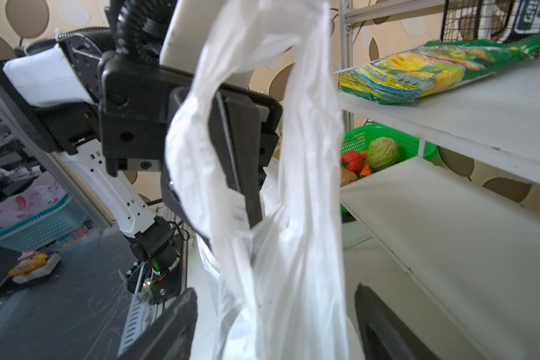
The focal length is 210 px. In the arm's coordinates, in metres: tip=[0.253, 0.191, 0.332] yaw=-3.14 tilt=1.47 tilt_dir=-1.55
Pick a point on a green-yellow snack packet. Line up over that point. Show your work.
Green-yellow snack packet: pixel (416, 72)
Spot straight below the gripper: below the picture
Offset right in the picture ≈ 0.158 m
Offset up in the picture ≈ 0.190 m
Picture right, in the arm's axes = (cos(yaw), sin(yaw)) = (cos(-3.14), sin(-3.14)) = (-1.000, -0.002)
Picture up, in the arm's axes = (-sin(yaw), cos(yaw)) = (0.002, -1.000)
Move = offset right * picture right + offset up * picture up = 0.158 * (-1.000, -0.002) + 0.190 * (0.002, -1.000) = (-0.158, -0.190) m
New position = tip + move = (0.253, 0.191) + (-0.158, -0.190) = (0.095, 0.001) m
Length of the move = sqrt((-0.158)^2 + (-0.190)^2) = 0.247 m
Lined up before the move (within 0.02 m)? 0.247 >= 0.02, so no
